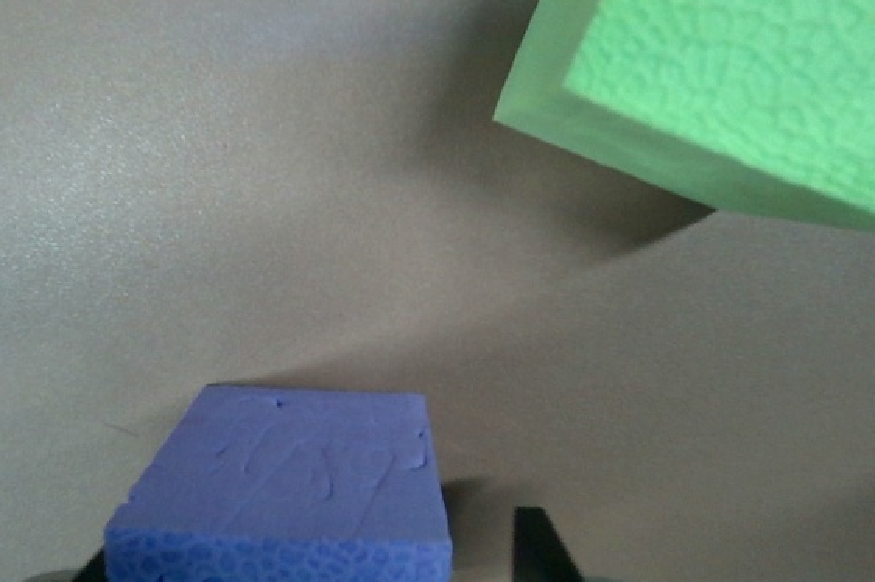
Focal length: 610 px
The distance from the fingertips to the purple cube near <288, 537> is 6.9 centimetres.
